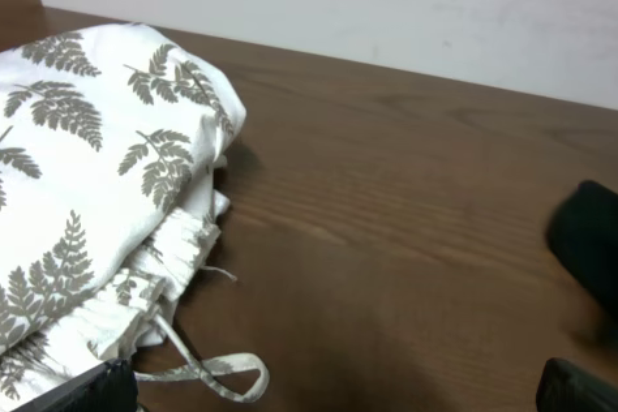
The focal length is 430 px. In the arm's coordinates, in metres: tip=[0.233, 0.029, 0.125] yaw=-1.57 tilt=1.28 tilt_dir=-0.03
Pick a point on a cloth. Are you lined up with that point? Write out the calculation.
Cloth: pixel (68, 131)
Spot straight below the gripper: below the image
Error right in the image ≈ -0.147 m
Error up in the image ≈ 0.169 m
Image right, in the arm's axes = (cos(yaw), sin(yaw)) = (cos(-1.57), sin(-1.57)) = (0.001, -1.000)
Image up, in the arm's axes = (-sin(yaw), cos(yaw)) = (1.000, 0.001)
Move = error right · image right + error up · image up = -0.147 · (0.001, -1.000) + 0.169 · (1.000, 0.001) = (0.169, 0.147) m
Goal = tip + move = (0.233, 0.029) + (0.169, 0.147) = (0.402, 0.176) m
Length of the move = √(0.169² + 0.147²) = 0.224 m
Lined up (within 0.02 m)? 0.224 ≥ 0.02, so no
